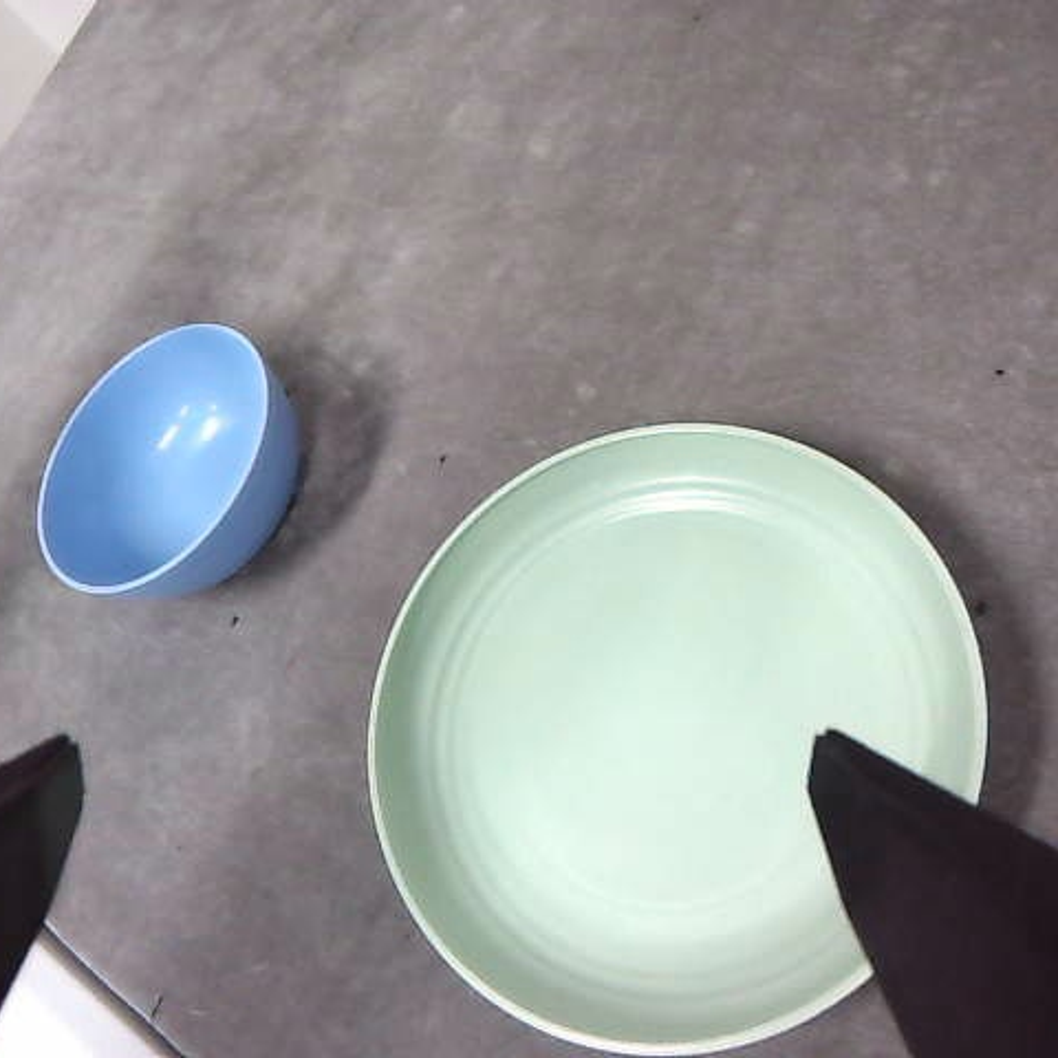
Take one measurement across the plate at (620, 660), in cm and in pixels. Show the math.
Actual size ≈ 19.7 cm
Edge pixels: (506, 1007), (831, 460)
Size in pixels = √((831 − 506)² + (1007 − 460)²) = 636 px
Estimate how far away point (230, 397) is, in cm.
48.9
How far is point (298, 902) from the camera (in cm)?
37.6
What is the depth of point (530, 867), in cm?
33.0
